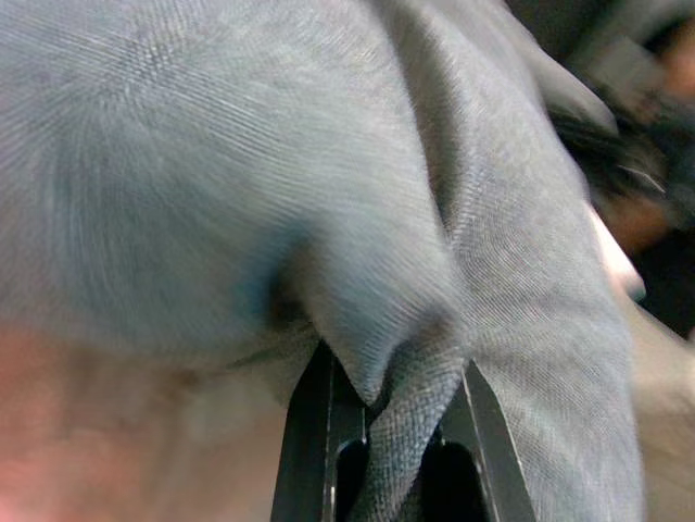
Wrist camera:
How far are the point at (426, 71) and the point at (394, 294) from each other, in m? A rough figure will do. 0.05 m
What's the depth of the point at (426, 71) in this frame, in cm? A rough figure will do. 9 cm
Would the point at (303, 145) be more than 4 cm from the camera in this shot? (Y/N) Y
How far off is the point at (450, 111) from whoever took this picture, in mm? 90 mm
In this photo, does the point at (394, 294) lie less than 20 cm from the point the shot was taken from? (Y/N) Y
